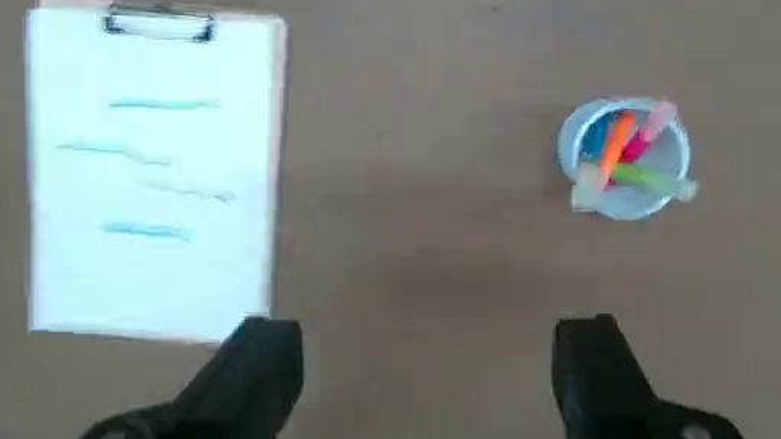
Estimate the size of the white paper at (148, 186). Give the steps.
True span ~ 27.8 cm
Edges: (142, 335), (155, 38)
Apparent span = sqrt((155 - 142)**2 + (335 - 38)**2) = 297 px
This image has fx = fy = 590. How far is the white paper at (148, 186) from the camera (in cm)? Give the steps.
Depth = focal length * true span / apparent span = 590 * 27.8 / 297 = 55.2 cm
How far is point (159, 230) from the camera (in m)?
0.543
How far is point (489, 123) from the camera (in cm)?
53.8
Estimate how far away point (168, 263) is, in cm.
54.7
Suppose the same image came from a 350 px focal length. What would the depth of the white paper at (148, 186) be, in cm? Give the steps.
Depth = focal length * true span / apparent span = 350 * 27.8 / 297 = 32.8 cm
